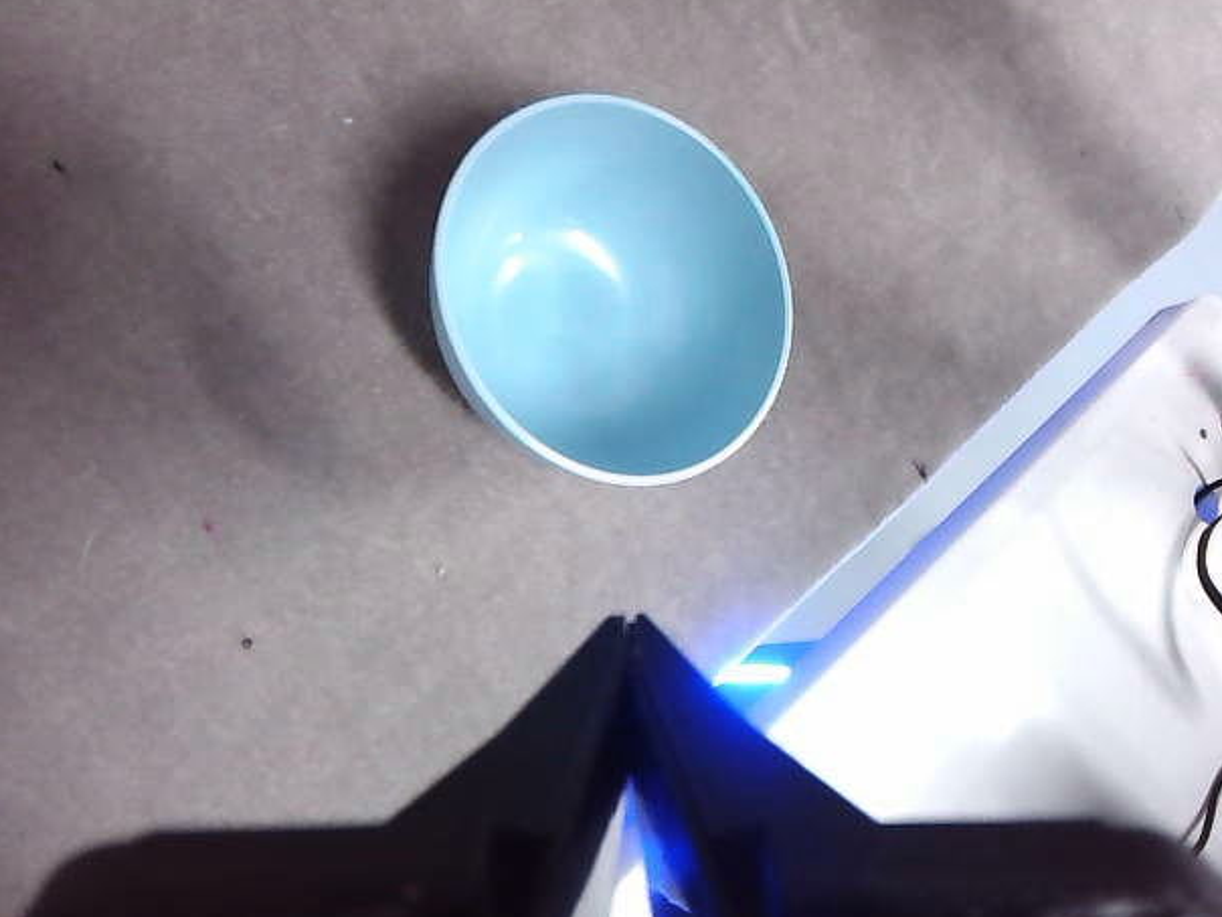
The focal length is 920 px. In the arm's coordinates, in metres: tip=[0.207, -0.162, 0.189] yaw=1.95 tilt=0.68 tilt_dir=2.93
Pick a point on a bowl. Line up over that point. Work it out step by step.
Bowl: at (614, 282)
Where the gripper would land: (390, 660)
Offset right in the image ≈ 0.072 m
Offset up in the image ≈ 0.131 m
Image right, in the arm's axes = (cos(yaw), sin(yaw)) = (cos(1.95), sin(1.95)) = (-0.370, 0.929)
Image up, in the arm's axes = (-sin(yaw), cos(yaw)) = (-0.929, -0.370)
Move = offset right × image right + offset up × image up = 0.072 × (-0.370, 0.929) + 0.131 × (-0.929, -0.370) = (-0.148, 0.018) m
New position = tip + move = (0.207, -0.162) + (-0.148, 0.018) = (0.059, -0.144) m
Length of the move = √((-0.148)² + 0.018²) = 0.149 m
Lined up already (within 0.02 m)? 0.149 ≥ 0.02, so no
